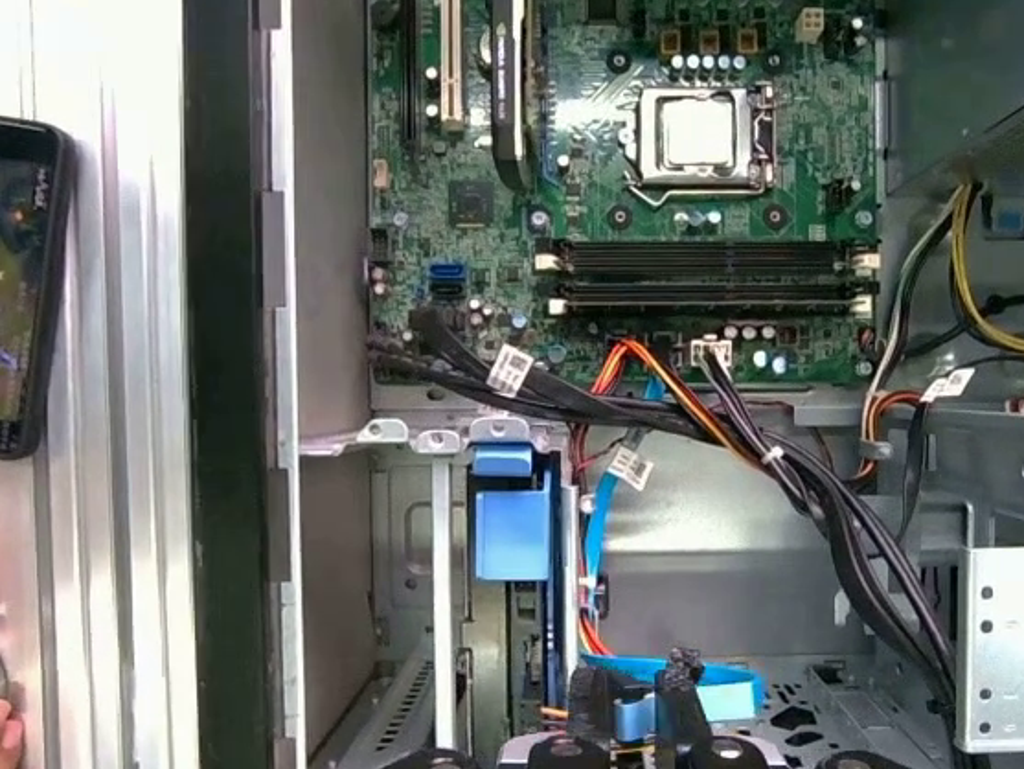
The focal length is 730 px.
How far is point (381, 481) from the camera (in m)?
0.366
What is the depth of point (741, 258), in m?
0.344
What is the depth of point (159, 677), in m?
0.370
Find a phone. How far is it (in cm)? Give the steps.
Pixel: (19, 275)
Endpoints: (36, 124), (36, 451)
Size in pixels = 451 − 124 = 327 px
Real size ≈ 16.1 cm
Depth = focal length × real size ÷ size in pixels = 730 × 16.1 ÷ 327 = 35.9 cm
